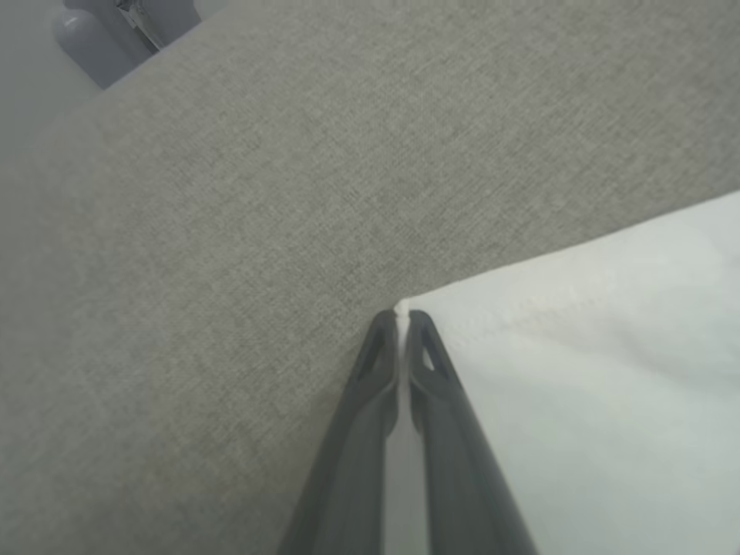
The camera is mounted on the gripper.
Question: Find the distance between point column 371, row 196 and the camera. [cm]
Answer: Point column 371, row 196 sits about 10.8 cm away.

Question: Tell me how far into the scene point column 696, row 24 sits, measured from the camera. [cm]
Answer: The camera is 12.1 cm from point column 696, row 24.

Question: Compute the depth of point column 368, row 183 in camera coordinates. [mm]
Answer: Depth: 109 mm.

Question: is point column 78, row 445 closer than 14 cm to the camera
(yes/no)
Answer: yes

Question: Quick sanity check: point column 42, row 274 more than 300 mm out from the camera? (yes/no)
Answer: no

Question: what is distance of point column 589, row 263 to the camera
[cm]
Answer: 9.5 cm.

